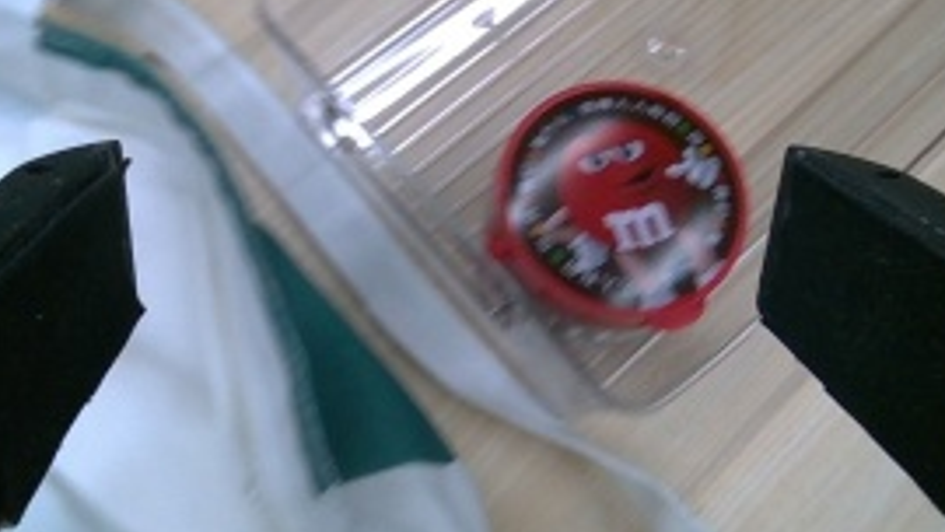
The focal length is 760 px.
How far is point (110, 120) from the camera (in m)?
0.22
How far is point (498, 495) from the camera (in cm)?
24.6
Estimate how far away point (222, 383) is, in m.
0.23
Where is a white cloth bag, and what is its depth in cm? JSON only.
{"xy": [257, 481], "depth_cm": 18.5}
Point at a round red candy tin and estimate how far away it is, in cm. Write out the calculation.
Location: (621, 218)
Endpoints: (499, 181), (743, 230)
Apparent size = sqrt((743 - 499)^2 + (230 - 181)^2) = 249 px
Physical size: about 6.2 cm
Distance = focal length * physical size / apparent size = 760 * 6.2 / 249 = 18.9 cm
